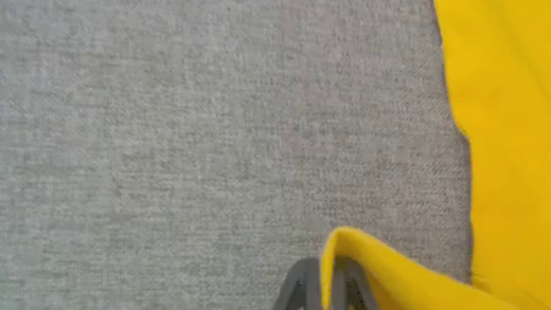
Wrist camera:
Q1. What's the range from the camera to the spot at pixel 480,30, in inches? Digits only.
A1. 5.5

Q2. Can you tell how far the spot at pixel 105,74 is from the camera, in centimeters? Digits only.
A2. 12.9

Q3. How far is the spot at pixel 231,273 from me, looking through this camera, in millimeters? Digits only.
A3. 117

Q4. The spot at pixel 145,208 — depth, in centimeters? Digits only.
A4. 11.9

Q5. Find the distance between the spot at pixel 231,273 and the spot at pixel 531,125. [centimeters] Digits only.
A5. 8.4

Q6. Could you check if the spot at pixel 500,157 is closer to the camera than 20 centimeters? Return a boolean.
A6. true

